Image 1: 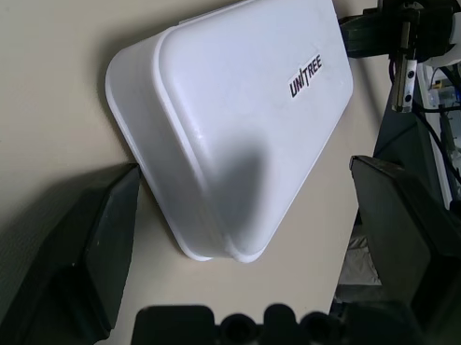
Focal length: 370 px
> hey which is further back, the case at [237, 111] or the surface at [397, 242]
The case at [237, 111]
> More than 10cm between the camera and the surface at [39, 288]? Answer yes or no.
No
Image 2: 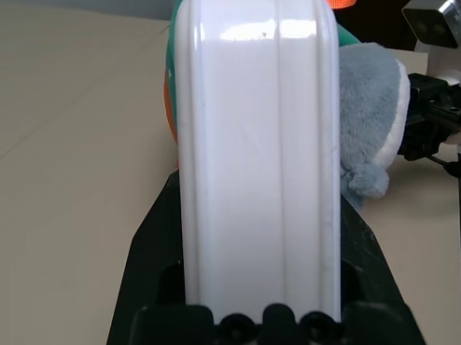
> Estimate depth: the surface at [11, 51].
Approximately 76.6cm
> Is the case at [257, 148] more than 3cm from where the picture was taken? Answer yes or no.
Yes
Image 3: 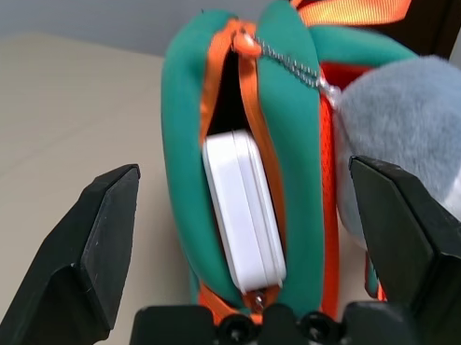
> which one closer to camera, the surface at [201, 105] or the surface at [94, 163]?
The surface at [201, 105]
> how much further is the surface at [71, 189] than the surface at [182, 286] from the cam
Approximately 10.2cm
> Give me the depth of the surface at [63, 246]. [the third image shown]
Approximately 8.2cm
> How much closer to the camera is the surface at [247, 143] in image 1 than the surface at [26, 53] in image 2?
61.9cm
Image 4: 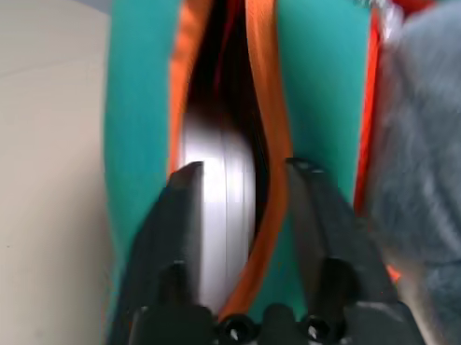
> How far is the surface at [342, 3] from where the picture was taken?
Approximately 11.5cm
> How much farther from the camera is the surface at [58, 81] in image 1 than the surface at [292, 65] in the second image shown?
4.2cm
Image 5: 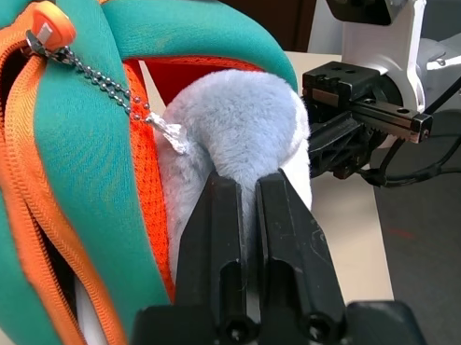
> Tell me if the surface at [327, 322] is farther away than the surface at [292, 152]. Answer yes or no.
No
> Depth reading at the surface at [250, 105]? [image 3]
Approximately 19.0cm
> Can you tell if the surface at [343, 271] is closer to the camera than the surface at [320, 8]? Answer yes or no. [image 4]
Yes
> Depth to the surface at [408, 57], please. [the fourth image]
Approximately 11.2cm
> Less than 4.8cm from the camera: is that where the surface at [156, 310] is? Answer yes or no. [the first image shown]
No
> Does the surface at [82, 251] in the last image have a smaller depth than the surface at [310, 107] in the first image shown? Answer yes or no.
Yes
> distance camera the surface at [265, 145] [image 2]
Approximately 7.0cm
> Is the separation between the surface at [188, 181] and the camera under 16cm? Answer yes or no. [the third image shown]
No
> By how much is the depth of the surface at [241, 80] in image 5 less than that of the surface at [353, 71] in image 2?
9.6cm
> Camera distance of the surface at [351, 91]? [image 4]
Approximately 11.4cm
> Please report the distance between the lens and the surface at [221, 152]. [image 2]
Approximately 6.9cm
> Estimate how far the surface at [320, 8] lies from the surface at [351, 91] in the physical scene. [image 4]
Approximately 2.8cm
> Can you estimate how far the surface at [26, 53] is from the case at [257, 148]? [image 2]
Approximately 85.4cm
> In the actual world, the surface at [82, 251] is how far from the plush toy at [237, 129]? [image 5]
Approximately 6.6cm
